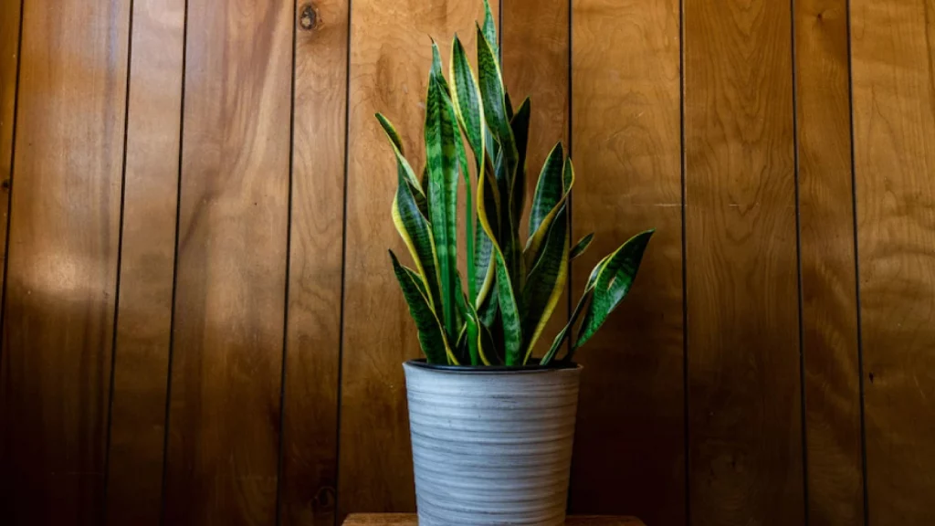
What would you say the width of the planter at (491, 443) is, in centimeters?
21.6

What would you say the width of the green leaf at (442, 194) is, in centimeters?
3.9

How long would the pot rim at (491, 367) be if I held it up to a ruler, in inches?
9.6

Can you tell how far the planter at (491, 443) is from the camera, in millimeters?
1313

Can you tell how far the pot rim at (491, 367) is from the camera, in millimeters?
1325

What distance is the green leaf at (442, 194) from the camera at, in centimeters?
142.9

